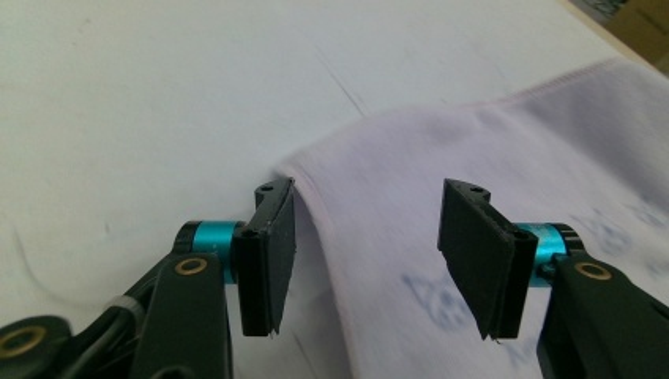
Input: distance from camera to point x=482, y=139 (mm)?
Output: 195 millimeters.
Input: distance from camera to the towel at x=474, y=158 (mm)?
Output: 183 millimeters.
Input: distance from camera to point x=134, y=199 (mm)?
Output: 122 millimeters.
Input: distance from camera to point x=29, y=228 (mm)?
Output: 108 millimeters.
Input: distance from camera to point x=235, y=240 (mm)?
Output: 70 millimeters.
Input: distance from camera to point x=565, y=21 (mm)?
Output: 346 millimeters.
